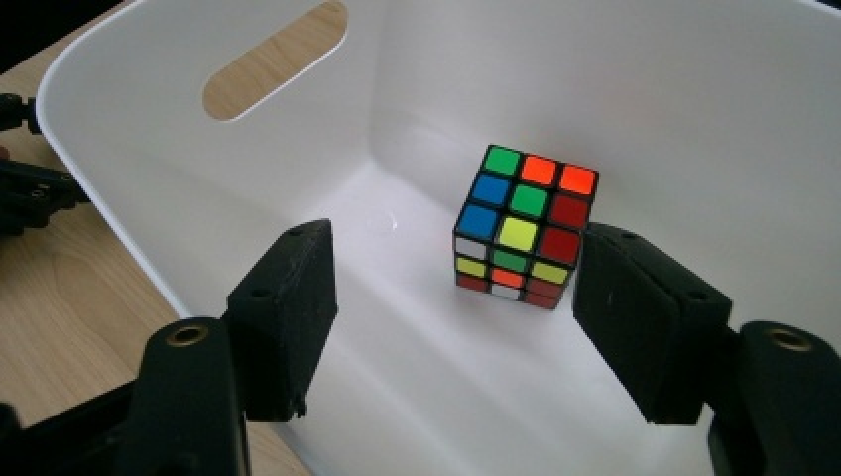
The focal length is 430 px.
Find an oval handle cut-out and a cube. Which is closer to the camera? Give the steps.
Oval handle cut-out: pixel (258, 74), depth ≈ 33.6 cm
Cube: pixel (524, 217), depth ≈ 19.5 cm
Comparison: 19.5 < 33.6
Answer: cube
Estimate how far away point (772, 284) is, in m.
0.192
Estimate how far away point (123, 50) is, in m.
0.145
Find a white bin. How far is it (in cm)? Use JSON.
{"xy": [675, 94], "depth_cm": 17.2}
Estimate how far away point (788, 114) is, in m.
0.149
